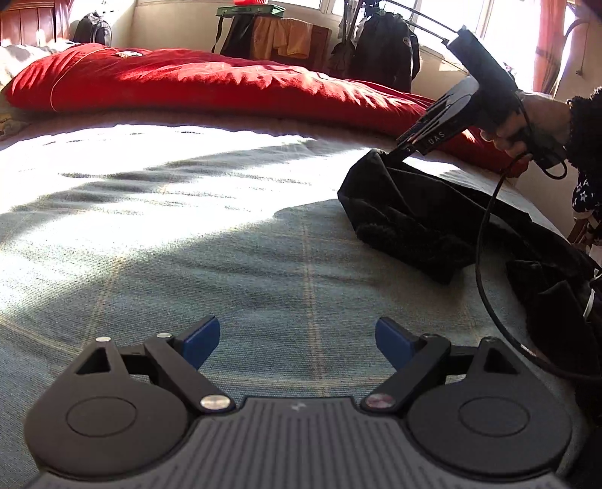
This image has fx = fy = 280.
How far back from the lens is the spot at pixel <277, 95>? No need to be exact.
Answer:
22 inches.
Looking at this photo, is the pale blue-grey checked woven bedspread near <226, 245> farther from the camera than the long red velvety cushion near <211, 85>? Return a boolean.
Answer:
False
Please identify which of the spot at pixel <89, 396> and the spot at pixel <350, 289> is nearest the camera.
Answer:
The spot at pixel <89, 396>.
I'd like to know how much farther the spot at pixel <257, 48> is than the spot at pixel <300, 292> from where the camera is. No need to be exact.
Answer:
45 inches.
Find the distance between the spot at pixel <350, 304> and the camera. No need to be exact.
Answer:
9 inches.
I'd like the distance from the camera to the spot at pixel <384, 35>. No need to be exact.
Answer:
47 inches.
